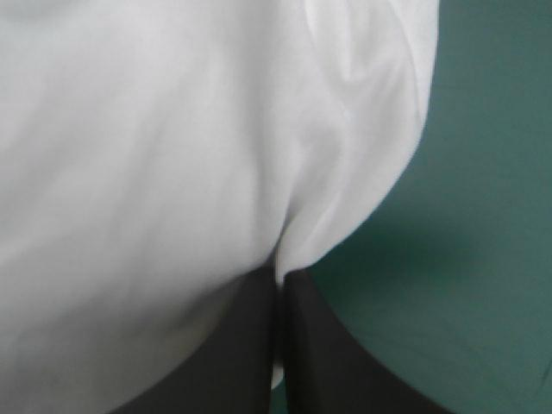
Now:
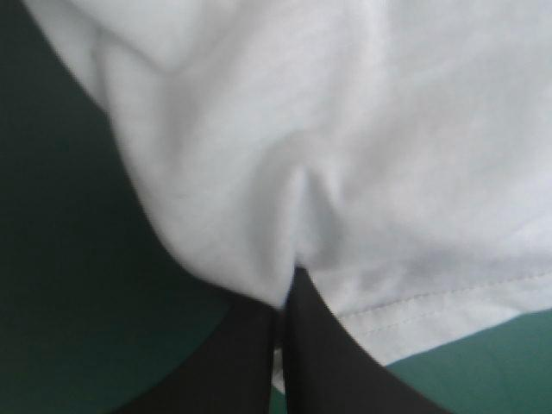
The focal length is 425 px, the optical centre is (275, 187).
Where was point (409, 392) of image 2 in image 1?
on the gripper
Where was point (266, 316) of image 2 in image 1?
on the gripper
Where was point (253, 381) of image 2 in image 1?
on the gripper
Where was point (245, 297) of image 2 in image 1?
on the gripper
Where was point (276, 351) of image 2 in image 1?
on the gripper
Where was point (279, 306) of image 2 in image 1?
on the gripper
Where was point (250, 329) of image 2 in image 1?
on the gripper
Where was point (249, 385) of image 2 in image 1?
on the gripper
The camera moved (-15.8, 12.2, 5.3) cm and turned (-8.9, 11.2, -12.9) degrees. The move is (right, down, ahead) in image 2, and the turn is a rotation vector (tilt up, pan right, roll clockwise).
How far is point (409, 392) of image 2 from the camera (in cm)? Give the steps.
Match in image 1: it moves with the camera, so can't triangulate
Depth by eye ~ 6.6 cm
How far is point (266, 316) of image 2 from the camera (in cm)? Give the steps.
Match in image 1: it moves with the camera, so can't triangulate
Depth by eye ~ 9.1 cm
